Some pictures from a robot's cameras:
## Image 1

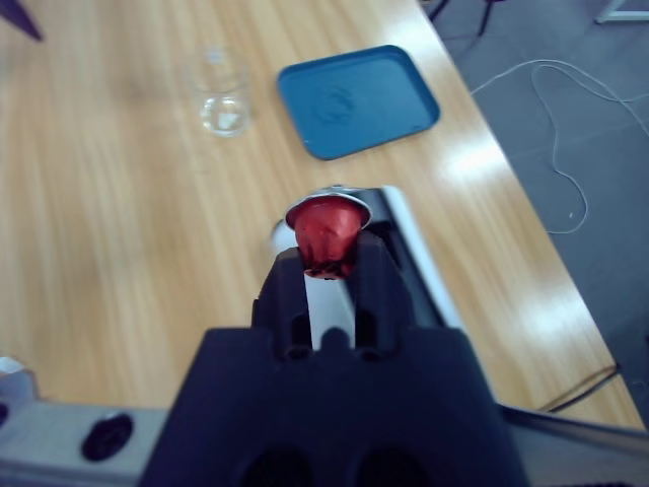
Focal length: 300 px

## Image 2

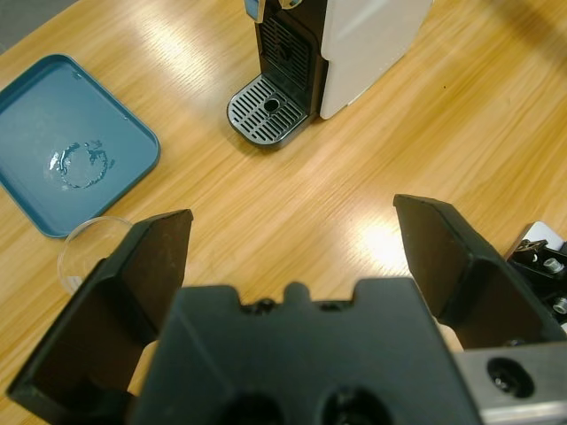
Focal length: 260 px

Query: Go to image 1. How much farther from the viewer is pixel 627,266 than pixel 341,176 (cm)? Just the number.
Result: 95.1
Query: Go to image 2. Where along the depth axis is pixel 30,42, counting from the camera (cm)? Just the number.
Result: 36.6
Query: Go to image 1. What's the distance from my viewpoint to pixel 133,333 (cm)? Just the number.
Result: 34.0
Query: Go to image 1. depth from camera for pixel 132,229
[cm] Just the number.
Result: 37.1
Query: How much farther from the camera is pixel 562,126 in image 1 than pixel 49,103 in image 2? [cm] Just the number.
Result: 123.2
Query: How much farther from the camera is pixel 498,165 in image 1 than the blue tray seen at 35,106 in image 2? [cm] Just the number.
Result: 15.6
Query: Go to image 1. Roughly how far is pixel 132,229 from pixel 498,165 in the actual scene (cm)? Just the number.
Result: 54.6
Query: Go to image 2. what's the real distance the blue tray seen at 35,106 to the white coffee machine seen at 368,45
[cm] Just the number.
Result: 42.4
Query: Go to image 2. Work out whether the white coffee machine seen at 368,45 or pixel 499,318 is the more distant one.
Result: white coffee machine seen at 368,45
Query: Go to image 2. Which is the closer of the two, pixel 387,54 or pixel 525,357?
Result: pixel 525,357
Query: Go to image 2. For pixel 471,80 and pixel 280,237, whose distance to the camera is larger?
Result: pixel 471,80
